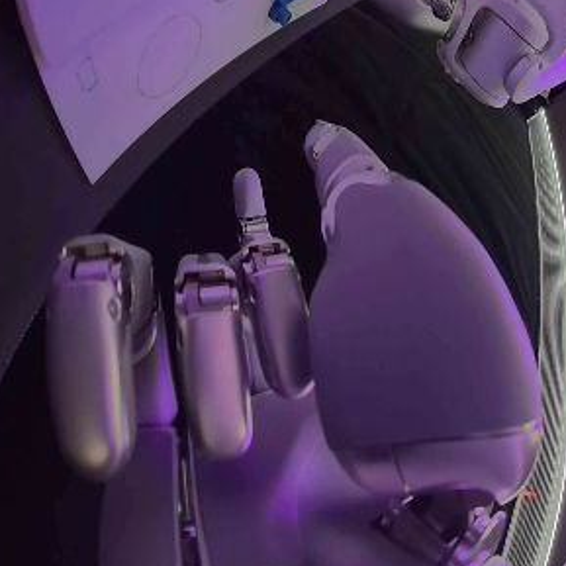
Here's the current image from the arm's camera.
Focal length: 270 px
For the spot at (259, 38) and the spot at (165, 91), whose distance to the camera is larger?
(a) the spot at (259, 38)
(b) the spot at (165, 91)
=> (a)
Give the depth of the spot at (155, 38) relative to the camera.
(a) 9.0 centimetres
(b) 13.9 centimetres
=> (b)
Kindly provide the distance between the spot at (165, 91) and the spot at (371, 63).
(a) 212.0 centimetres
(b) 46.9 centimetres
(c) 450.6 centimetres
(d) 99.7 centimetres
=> (d)
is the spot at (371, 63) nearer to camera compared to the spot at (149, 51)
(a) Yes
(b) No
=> (b)
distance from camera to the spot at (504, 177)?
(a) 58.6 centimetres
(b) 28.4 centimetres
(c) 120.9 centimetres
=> (c)
